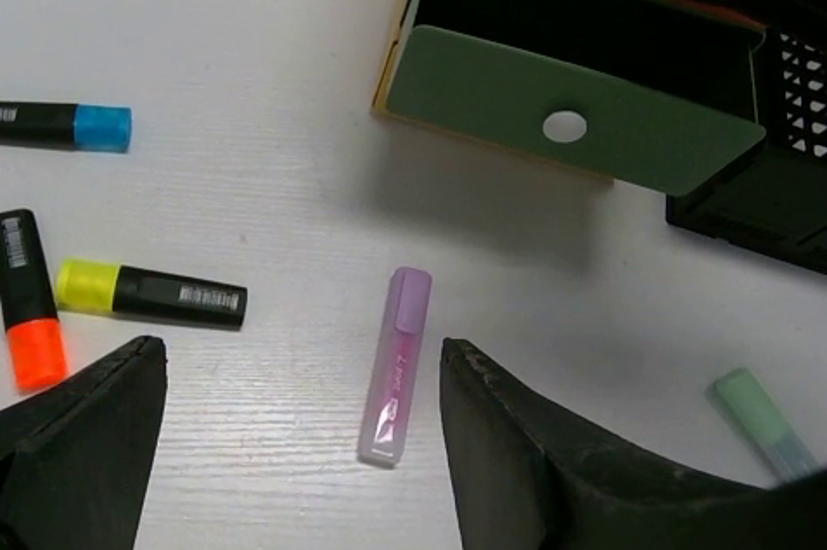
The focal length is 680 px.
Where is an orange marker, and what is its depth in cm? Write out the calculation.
Pixel: (32, 322)
Edges: (2, 304), (53, 294)
Span in pixels = sqrt((53 - 2)^2 + (304 - 294)^2) = 52 px
Physical span ≈ 2.6 cm
Depth = focal length * physical span / span in pixels = 680 * 2.6 / 52 = 34.0 cm
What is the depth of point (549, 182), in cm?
47.7
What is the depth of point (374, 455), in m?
0.369
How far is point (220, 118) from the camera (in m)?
0.453
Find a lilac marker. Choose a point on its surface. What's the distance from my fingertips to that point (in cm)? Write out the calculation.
Where the fingertips would meet: at (299, 353), depth ≈ 14.9 cm
Lilac marker: at (409, 294), depth ≈ 40.4 cm
Ahead = object depth - fingertip depth = 40.4 - 14.9 = 25.5 cm
Right of the fingertips ≈ 5.6 cm
Down from the fingertips ≈ -0.6 cm
Distance = sqrt(ahead^2 + right^2 + down^2) = sqrt(25.5^2 + 5.6^2 + (-0.6)^2) = 26.1 cm
